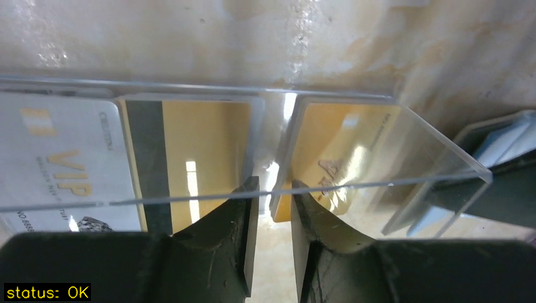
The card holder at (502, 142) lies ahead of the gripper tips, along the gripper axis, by 3.6 cm.
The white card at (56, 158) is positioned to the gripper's left.
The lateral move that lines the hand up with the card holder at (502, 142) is 14.9 cm to the right.
